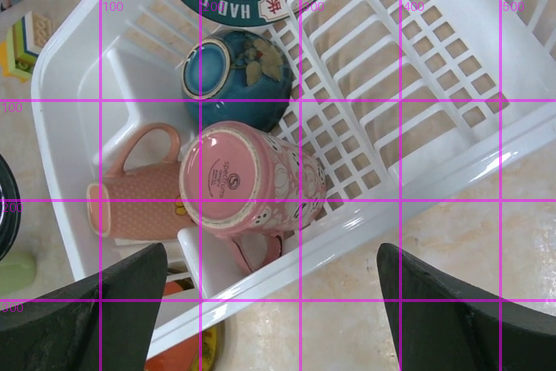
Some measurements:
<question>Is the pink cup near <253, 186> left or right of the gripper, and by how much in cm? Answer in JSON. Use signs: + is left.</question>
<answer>{"left_cm": 1.6}</answer>
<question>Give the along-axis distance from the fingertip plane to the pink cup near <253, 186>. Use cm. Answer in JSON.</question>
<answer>{"result_cm": 9.1}</answer>
